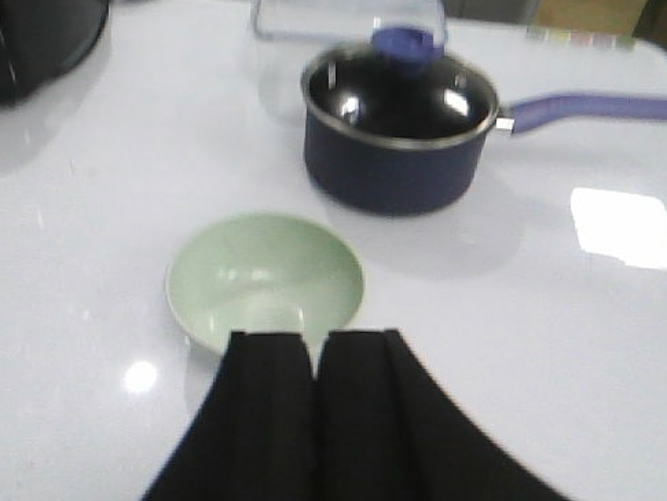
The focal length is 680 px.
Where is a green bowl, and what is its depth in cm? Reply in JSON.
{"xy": [261, 270], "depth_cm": 54.1}
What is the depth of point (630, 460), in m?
0.44
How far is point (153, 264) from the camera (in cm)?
54.1
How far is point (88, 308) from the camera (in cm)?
50.5
